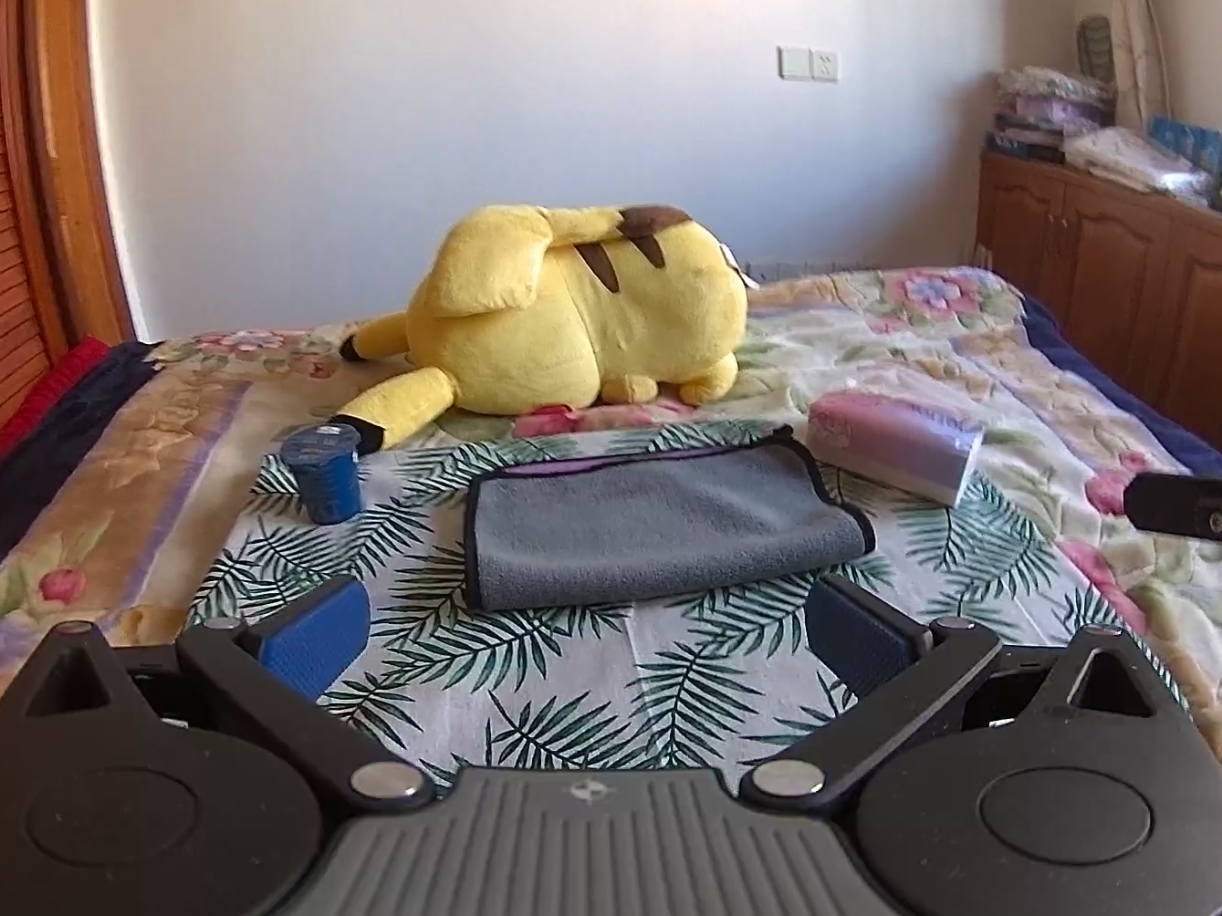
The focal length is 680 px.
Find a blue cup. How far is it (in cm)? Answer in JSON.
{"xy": [326, 471], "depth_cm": 51.1}
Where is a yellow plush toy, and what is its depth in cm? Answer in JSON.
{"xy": [586, 329], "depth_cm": 73.2}
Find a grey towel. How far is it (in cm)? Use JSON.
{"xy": [659, 525], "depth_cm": 51.2}
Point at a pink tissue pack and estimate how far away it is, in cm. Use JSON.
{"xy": [896, 448], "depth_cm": 54.5}
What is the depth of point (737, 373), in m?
0.827
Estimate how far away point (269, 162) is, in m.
1.527
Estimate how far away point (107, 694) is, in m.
0.066
